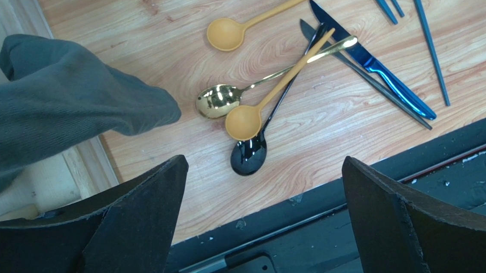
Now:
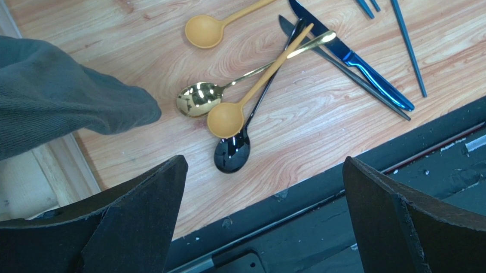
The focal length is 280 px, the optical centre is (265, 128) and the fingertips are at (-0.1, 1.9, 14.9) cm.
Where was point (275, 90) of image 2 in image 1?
[294, 94]
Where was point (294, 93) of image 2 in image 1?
[312, 98]
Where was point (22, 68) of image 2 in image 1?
[55, 70]
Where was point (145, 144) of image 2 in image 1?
[164, 143]
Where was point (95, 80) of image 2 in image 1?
[120, 81]
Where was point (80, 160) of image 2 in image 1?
[102, 156]
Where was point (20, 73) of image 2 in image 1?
[53, 76]
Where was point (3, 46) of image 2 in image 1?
[36, 46]
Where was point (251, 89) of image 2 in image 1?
[269, 93]
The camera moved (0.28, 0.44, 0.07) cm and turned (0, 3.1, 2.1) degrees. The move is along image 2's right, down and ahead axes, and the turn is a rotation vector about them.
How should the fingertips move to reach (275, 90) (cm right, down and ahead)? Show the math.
Match in image 1: (294, 94)
Lens distortion: small
Corrected for the turn = (294, 94) rotated by (0, -3.1, -2.1) degrees = (278, 93)
Parallax in x = 278 - 275 = 3 px, too small to triangulate
Estimated depth ~ 34.7 cm
Right of the camera = (x - centre x) * depth / focal length = (275 - 265) * 34.7 / 280 = 1.2 cm
Down from the camera = (y - centre y) * depth / focal length = (90 - 128) * 34.7 / 280 = -4.7 cm
Offset = (right, down, depth) - fingertips = (1.2, -4.7, 34.7) - (-0.1, 1.9, 14.9) = (1.3, -6.6, 19.8) cm
If I closed now, would that point be between the fingertips? no
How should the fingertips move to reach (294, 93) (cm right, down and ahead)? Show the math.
Match in image 1: (312, 98)
Lens distortion: small
Corrected for the turn = (312, 98) rotated by (0, -3.1, -2.1) degrees = (295, 97)
Parallax in y = 97 - 93 = 4 px, too small to triangulate
Estimated depth ~ 35.0 cm
Right of the camera = (x - centre x) * depth / focal length = (294 - 265) * 35.0 / 280 = 3.6 cm
Down from the camera = (y - centre y) * depth / focal length = (93 - 128) * 35.0 / 280 = -4.4 cm
Offset = (right, down, depth) - fingertips = (3.6, -4.4, 35.0) - (-0.1, 1.9, 14.9) = (3.7, -6.3, 20.1) cm
If I closed now, would that point be between the fingertips? no
